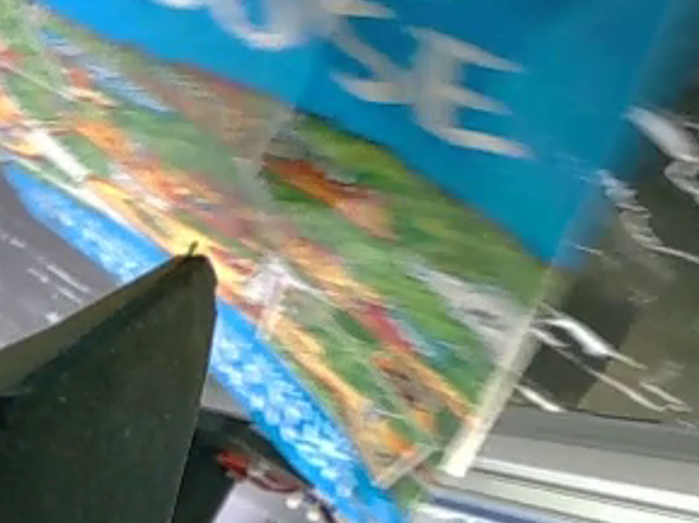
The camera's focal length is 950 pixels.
If I'm looking through this camera, how far away is point (x=339, y=504)?
=> 9.4 in
Point (x=189, y=330) is how far from the camera?
=> 5.6 in
depth of point (x=315, y=502)
=> 25.9 in
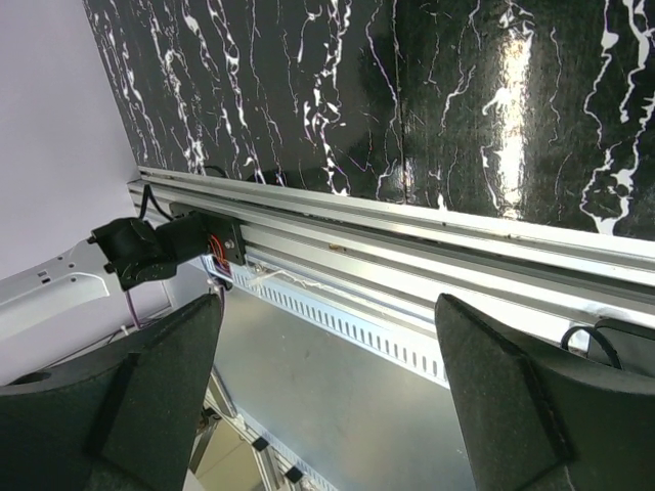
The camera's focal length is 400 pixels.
If I'm looking through this camera, how far away is point (x=426, y=336)?
=> 14.1 in
Point (x=154, y=363) is how far from the camera?
=> 3.6 in
depth of point (x=32, y=277)
=> 17.8 in
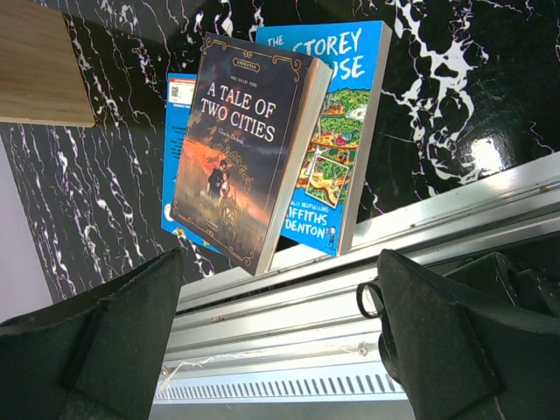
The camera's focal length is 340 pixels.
If I'm looking through this camera, how far away is point (x=22, y=164)?
=> 28.8 in
Point (x=167, y=131) is how far from the camera?
=> 16.7 in
depth of point (x=311, y=400)
=> 15.2 in
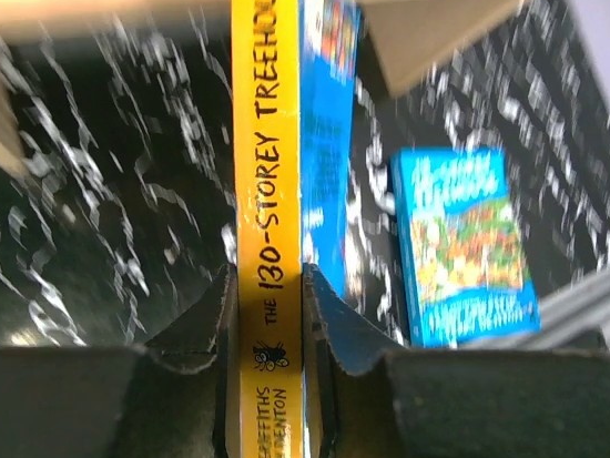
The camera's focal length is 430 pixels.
If I'm looking through this camera, how far away is point (x=59, y=212)?
=> 13.9 in
Point (x=568, y=145) is how far from the camera?
=> 22.7 in
depth of point (x=256, y=57)
=> 4.8 in
